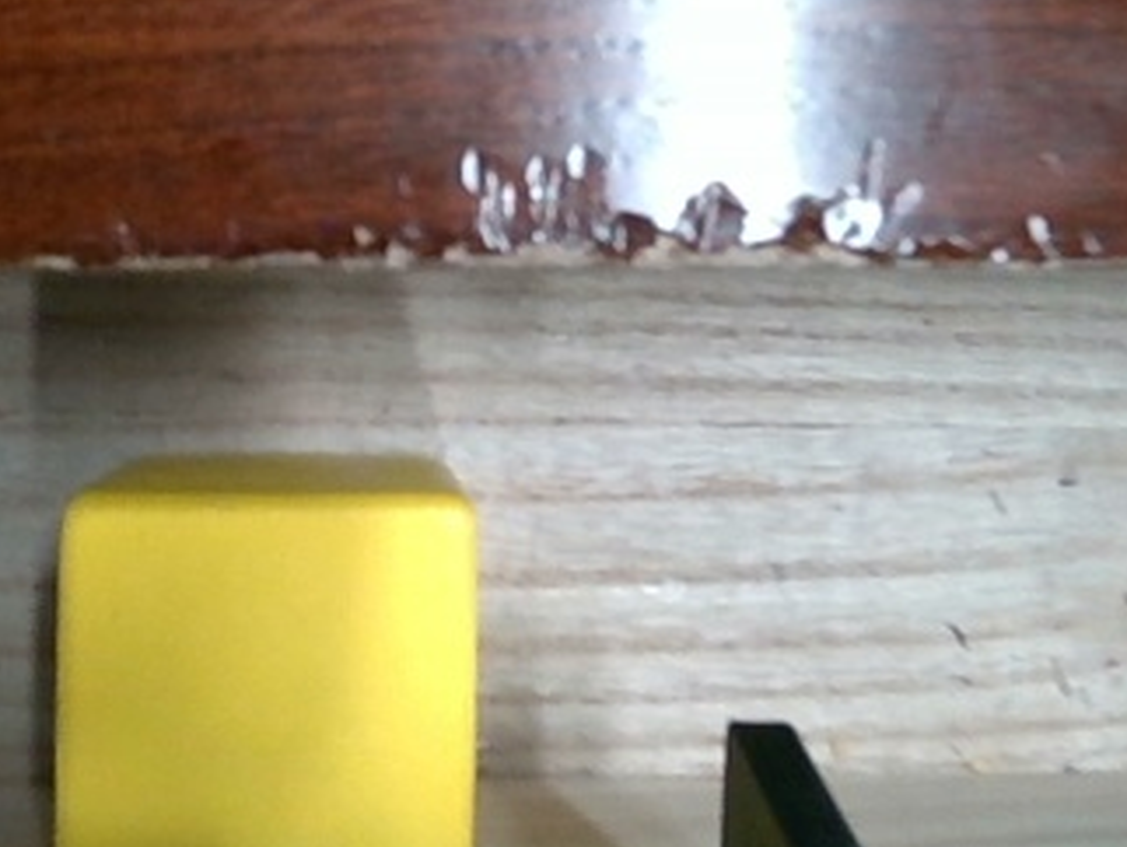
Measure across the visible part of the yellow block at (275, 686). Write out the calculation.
Physical size: about 5.0 cm
Opposite edges: (54, 686), (477, 686)
Apparent size = 477 - 54 = 423 px
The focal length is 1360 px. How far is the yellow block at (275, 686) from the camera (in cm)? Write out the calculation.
Distance = focal length * physical size / apparent size = 1360 * 5.0 / 423 = 16.1 cm
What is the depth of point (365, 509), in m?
0.16
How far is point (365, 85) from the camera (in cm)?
12.5
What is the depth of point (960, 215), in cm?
12.8
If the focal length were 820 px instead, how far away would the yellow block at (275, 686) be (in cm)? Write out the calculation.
Distance = focal length * physical size / apparent size = 820 * 5.0 / 423 = 9.7 cm
